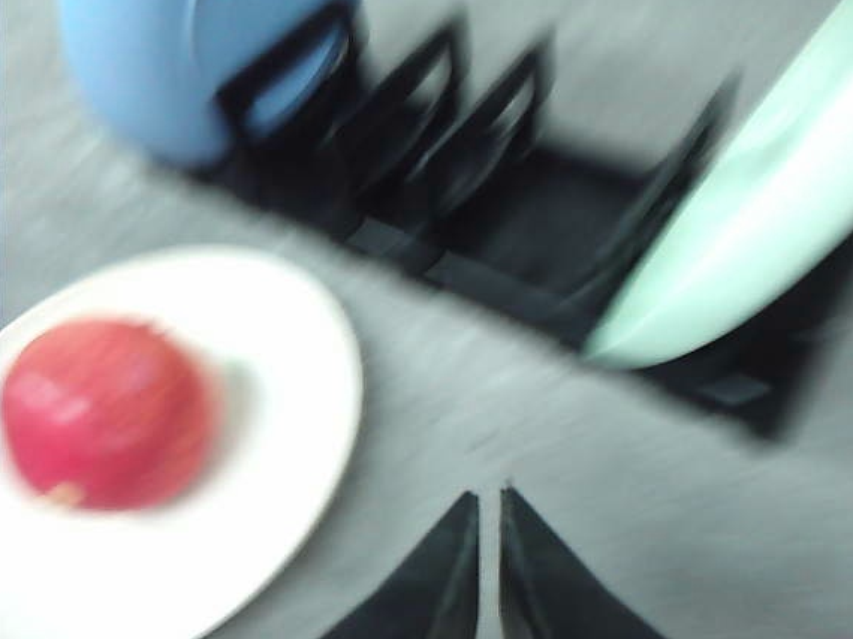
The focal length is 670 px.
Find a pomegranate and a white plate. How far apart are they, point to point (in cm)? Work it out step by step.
Pomegranate: at (108, 409), depth ~ 23.9 cm
White plate: at (105, 591), depth ~ 26.9 cm
Gap in the image plane ~ 7.7 cm
Depth gap = 26.9 - 23.9 = 3.0 cm
Total distance = sqrt(gap in the image plane**2 + depth gap**2) = sqrt(7.7**2 + 3.0**2) = 8.3 cm
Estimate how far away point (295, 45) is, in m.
0.359
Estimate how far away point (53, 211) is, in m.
0.413
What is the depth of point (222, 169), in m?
0.376
